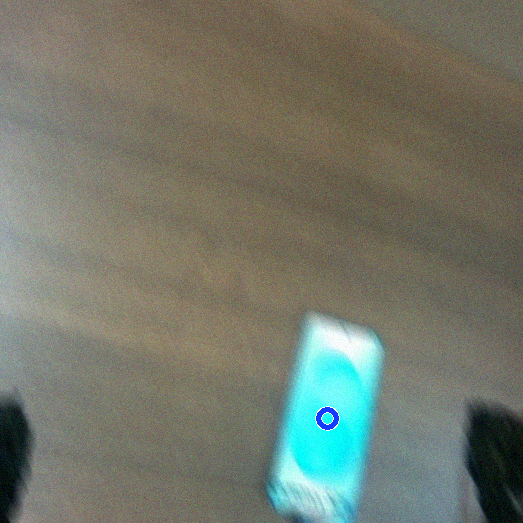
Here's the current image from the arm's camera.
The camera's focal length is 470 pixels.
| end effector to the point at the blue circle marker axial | 20.8 centimeters |
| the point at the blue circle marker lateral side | right |
